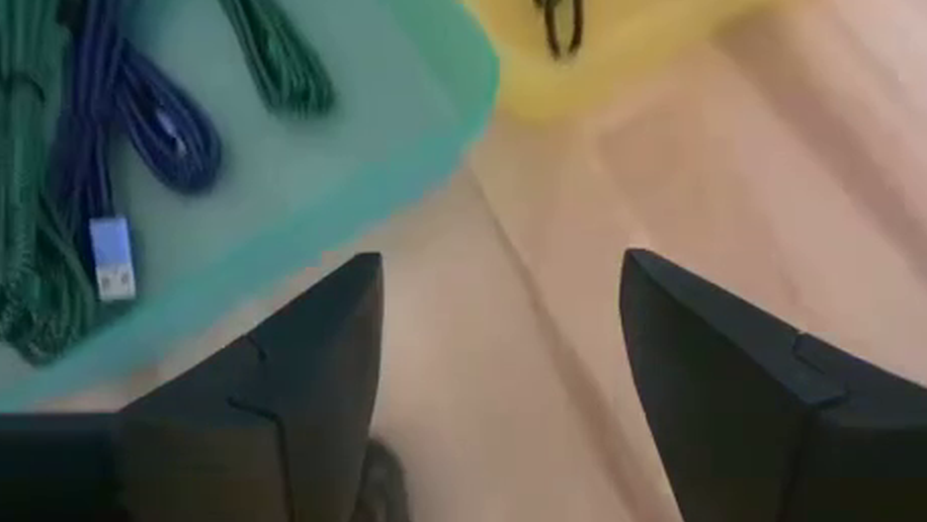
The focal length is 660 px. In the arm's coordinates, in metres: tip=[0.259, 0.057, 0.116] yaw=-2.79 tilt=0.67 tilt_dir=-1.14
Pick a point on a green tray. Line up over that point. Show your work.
Green tray: pixel (409, 102)
Where the gripper would land: (498, 330)
Gap right in the image ~ -0.034 m
Gap up in the image ~ 0.088 m
Image right, in the arm's axes = (cos(yaw), sin(yaw)) = (cos(-2.79), sin(-2.79)) = (-0.939, -0.344)
Image up, in the arm's axes = (-sin(yaw), cos(yaw)) = (0.344, -0.939)
Move = gap right * image right + gap up * image up = -0.034 * (-0.939, -0.344) + 0.088 * (0.344, -0.939) = (0.062, -0.071) m
Goal = tip + move = (0.259, 0.057) + (0.062, -0.071) = (0.321, -0.014) m
Distance to move = sqrt(0.062**2 + (-0.071)**2) = 0.094 m
Lined up to begin with (within 0.02 m)? 0.094 >= 0.02, so no
